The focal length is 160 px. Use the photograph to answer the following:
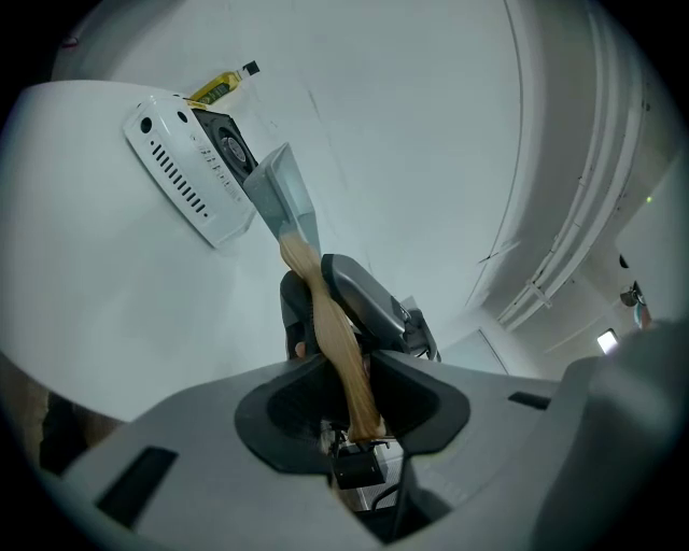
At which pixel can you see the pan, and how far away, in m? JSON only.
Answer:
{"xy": [282, 199], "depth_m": 0.112}

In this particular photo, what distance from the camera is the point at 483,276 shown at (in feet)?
3.139

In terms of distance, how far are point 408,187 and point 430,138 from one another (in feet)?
0.523

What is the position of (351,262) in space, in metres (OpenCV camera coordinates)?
(0.004, -0.010, 0.114)

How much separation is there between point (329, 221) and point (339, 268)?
0.415 metres

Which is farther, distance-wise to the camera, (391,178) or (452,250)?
(452,250)

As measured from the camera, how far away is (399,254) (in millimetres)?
648

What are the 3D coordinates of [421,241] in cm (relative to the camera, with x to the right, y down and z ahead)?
(30.5, -13.9, 62.1)

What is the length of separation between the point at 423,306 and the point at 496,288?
3.074ft

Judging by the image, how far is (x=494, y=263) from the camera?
0.885 metres

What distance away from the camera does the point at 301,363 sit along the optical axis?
0.085 m

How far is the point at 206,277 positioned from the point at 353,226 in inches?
16.95

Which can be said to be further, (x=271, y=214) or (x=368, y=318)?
(x=271, y=214)

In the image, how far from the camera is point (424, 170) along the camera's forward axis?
413 millimetres

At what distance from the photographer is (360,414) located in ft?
0.284

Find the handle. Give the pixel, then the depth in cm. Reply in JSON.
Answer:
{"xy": [341, 355], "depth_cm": 9.6}

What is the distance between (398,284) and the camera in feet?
2.625

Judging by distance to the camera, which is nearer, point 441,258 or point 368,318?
point 368,318

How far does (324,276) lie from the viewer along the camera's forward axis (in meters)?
0.104

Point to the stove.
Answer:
(183,171)
